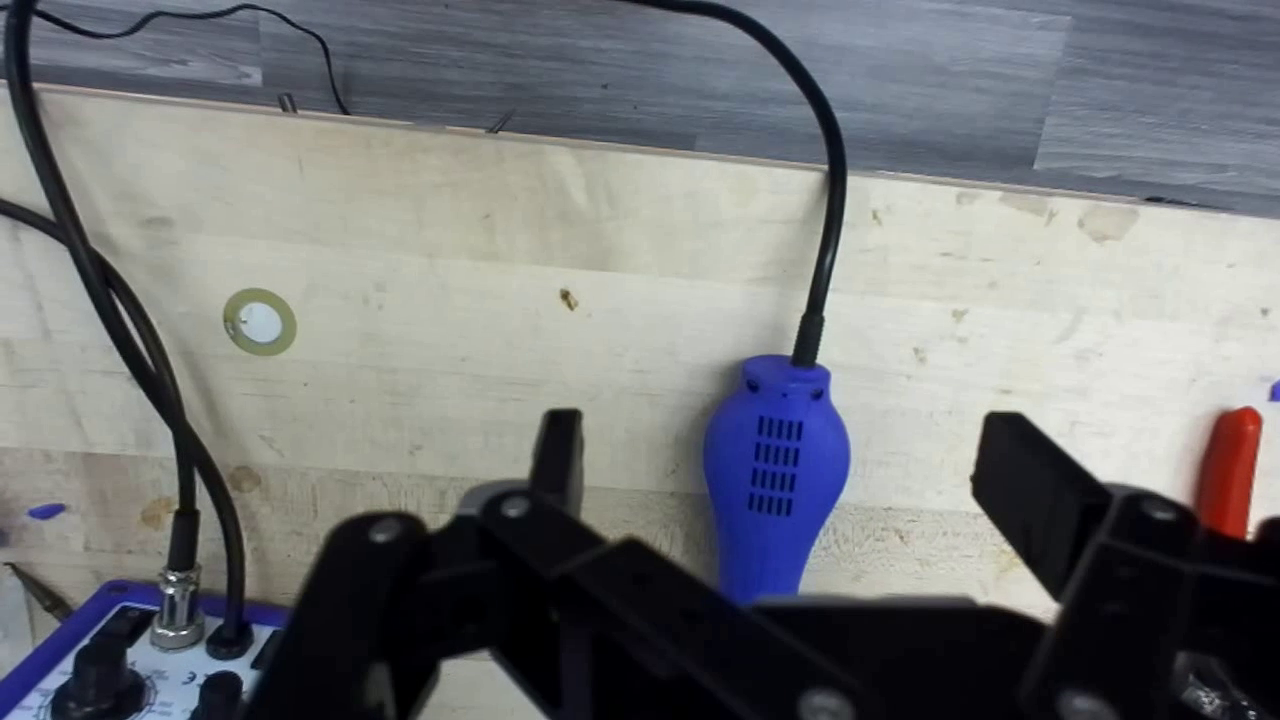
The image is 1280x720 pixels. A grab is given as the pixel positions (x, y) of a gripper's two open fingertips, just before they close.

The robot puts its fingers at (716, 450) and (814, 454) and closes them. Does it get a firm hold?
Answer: No

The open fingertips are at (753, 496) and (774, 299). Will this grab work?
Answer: No

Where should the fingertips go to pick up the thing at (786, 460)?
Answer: [[661, 423], [866, 390]]

